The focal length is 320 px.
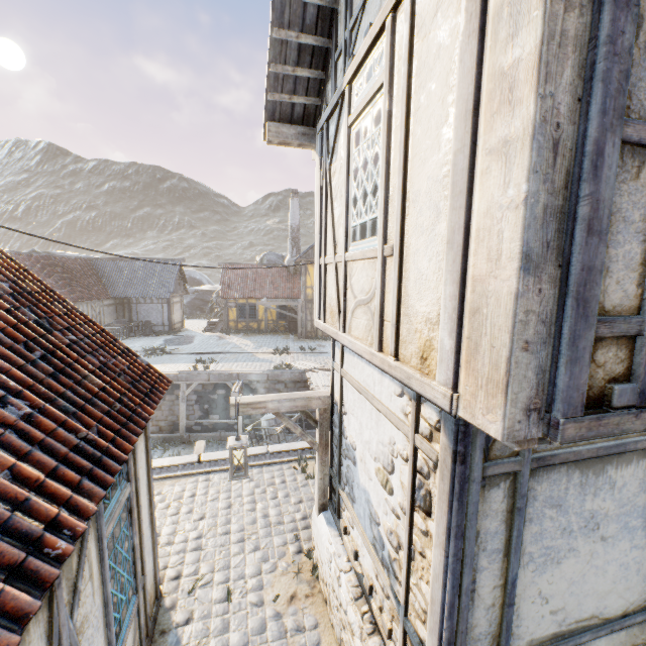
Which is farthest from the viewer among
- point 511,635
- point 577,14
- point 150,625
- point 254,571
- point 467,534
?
point 254,571

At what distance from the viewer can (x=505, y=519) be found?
2457 millimetres

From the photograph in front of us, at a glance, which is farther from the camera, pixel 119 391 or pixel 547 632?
pixel 119 391

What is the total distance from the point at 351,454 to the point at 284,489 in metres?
3.82

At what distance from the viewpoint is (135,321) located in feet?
84.6

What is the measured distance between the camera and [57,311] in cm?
445

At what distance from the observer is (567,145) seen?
146 centimetres

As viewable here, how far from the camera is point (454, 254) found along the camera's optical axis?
6.14 ft

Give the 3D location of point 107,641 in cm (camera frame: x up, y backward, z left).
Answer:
(-293, -298, 199)

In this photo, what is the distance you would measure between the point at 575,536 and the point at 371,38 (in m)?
4.62

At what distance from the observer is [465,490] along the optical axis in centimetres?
230

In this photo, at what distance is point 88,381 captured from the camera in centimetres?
380

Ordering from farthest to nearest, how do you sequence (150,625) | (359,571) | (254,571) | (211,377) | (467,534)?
(211,377) → (254,571) → (150,625) → (359,571) → (467,534)

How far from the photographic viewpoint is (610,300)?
1615 mm

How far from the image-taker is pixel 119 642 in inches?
129

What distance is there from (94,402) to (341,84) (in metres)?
4.49

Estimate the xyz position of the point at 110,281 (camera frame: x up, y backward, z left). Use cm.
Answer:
(333, -2569, 1690)

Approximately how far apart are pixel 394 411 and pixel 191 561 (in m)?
4.90

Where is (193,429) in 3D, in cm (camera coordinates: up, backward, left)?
(-523, -1587, 637)

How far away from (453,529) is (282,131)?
218 inches

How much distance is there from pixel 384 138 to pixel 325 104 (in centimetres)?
284

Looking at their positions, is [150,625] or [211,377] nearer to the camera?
[150,625]

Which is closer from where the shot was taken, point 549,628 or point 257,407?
point 549,628
